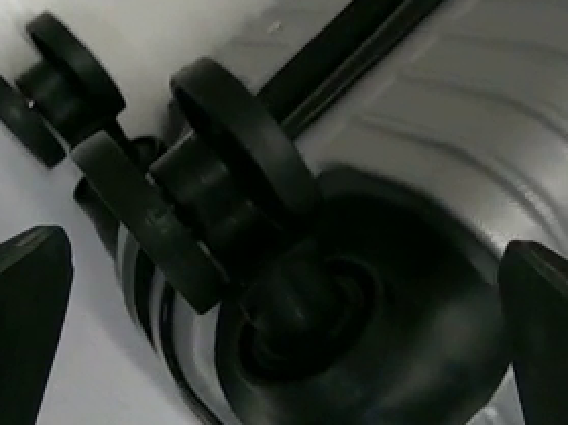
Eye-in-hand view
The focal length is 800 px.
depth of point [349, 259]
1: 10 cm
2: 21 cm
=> 2
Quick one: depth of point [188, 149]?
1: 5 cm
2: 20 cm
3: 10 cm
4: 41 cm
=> 2
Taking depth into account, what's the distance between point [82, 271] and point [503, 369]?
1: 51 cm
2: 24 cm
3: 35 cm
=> 2
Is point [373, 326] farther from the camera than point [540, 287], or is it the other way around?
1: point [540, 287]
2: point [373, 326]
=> 2
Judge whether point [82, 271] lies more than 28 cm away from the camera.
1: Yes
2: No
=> 1
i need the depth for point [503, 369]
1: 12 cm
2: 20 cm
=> 2
